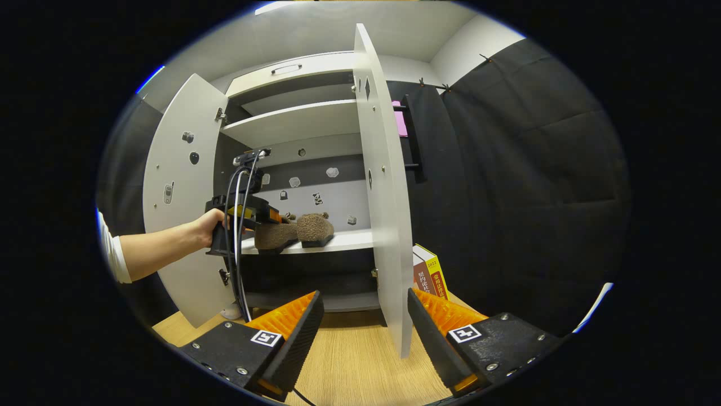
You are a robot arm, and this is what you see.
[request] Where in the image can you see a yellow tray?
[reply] Not in frame
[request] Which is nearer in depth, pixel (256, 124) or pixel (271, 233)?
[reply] pixel (271, 233)
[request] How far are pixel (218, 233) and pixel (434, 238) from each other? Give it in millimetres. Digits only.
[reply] 882
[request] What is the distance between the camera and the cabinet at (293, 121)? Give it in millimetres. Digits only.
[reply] 512
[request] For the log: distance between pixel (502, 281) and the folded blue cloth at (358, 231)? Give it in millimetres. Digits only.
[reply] Not in view
